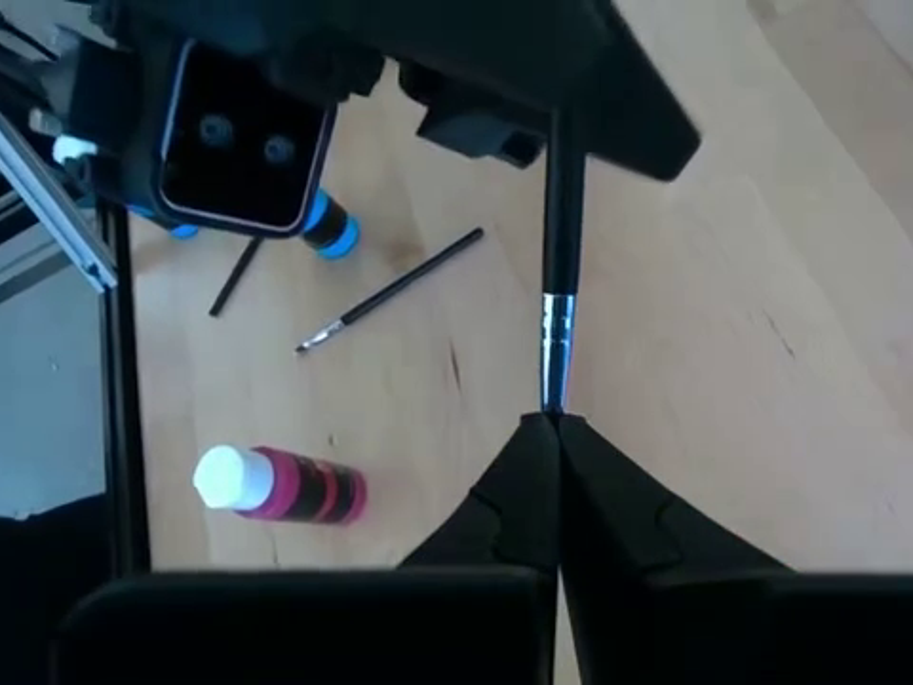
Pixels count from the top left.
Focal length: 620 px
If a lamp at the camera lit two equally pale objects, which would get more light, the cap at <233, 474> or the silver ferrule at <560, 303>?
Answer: The silver ferrule
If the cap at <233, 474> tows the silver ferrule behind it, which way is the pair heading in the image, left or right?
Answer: Left
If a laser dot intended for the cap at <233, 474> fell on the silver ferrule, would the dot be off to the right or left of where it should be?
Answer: Right
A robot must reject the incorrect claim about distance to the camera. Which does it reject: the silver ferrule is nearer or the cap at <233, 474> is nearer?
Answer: The cap is nearer
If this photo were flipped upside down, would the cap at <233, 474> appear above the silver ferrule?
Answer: Yes
